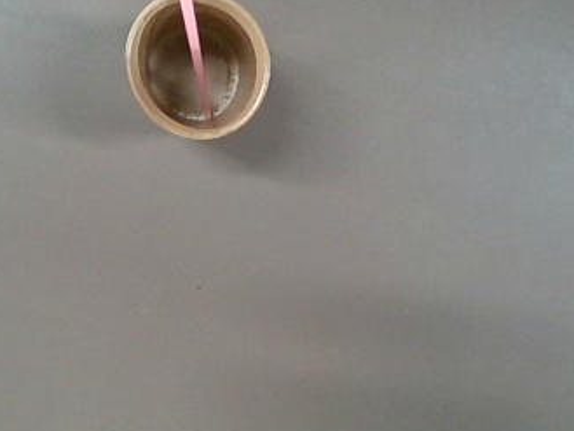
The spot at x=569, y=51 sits 53.0 centimetres from the camera.
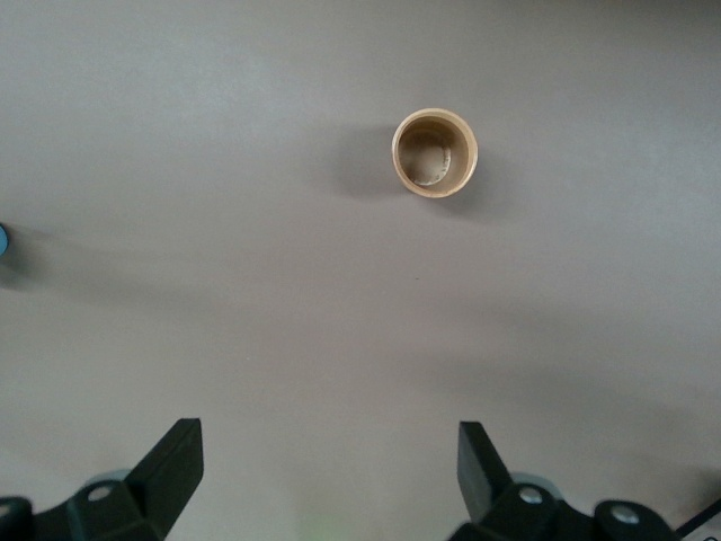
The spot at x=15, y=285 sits 60.4 centimetres from the camera.
